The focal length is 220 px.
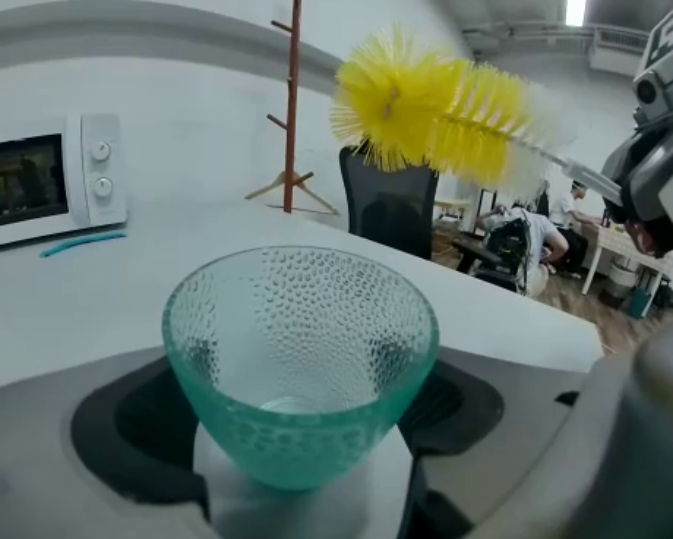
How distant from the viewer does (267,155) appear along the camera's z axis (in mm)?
900

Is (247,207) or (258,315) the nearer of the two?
(258,315)

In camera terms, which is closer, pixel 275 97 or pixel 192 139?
pixel 192 139

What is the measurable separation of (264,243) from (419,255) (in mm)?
935

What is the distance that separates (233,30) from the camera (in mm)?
499

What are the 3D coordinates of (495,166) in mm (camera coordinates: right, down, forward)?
(76, -44, 88)

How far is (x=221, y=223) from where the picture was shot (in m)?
0.452

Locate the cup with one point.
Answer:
[300,359]

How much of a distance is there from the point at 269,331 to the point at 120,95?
0.960 m

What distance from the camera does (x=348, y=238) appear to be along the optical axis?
44.2cm

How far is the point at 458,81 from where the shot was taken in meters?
0.073

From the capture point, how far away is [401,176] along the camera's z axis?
1.000 m

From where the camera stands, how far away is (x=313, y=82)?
913 mm

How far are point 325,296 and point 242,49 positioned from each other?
113.2 centimetres

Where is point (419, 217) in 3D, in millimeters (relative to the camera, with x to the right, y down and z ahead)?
(412, -245, 1061)

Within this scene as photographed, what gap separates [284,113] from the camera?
0.876 m

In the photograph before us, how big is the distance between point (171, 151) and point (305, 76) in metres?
0.777

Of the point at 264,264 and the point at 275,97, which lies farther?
the point at 275,97
